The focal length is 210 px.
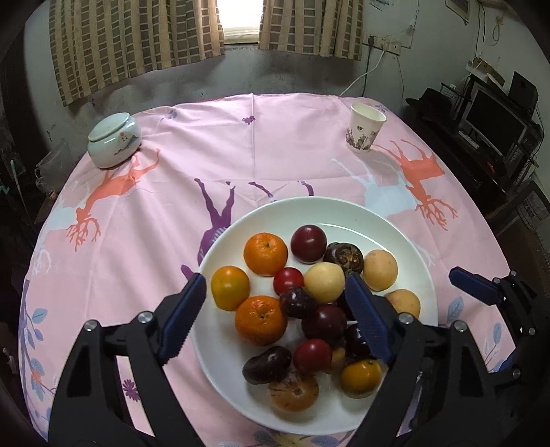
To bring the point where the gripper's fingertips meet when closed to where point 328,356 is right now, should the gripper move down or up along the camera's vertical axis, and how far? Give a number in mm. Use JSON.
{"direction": "down", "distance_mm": 71}

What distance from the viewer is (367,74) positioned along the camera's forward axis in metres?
0.84

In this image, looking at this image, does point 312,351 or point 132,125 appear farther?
point 132,125

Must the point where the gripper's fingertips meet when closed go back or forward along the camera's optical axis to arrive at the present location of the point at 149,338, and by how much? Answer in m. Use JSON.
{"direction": "back", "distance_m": 0.071}

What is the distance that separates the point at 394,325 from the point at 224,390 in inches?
5.52

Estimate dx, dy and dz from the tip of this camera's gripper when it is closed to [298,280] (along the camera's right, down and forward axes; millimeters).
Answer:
(22, 24, 61)

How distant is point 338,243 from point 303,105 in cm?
41.1

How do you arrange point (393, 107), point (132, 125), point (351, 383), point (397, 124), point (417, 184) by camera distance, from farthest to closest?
point (393, 107)
point (397, 124)
point (132, 125)
point (417, 184)
point (351, 383)

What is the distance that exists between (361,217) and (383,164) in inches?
6.74

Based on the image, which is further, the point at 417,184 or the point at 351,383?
the point at 417,184

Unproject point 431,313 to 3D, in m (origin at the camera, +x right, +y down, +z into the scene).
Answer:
(0.169, 0.103, 0.165)

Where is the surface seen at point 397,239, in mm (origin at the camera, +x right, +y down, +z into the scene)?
(147, 26, 223)

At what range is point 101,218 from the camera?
0.26 m

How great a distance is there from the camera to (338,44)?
636mm

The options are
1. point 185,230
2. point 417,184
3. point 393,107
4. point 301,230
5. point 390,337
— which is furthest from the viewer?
point 393,107

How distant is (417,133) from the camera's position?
931 mm

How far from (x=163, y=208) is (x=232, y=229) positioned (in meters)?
0.13

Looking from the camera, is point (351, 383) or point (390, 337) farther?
point (351, 383)

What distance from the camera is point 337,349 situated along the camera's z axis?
151mm

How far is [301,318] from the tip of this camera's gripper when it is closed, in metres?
0.06

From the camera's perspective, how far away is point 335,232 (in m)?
0.25

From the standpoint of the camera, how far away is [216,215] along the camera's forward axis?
0.889 feet

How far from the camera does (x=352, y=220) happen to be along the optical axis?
0.25 m

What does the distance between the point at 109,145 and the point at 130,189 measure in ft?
0.43

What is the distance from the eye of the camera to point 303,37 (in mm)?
604

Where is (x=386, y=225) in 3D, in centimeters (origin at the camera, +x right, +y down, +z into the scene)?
(13.5, 0.9, 23.3)

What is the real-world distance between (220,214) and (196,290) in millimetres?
182
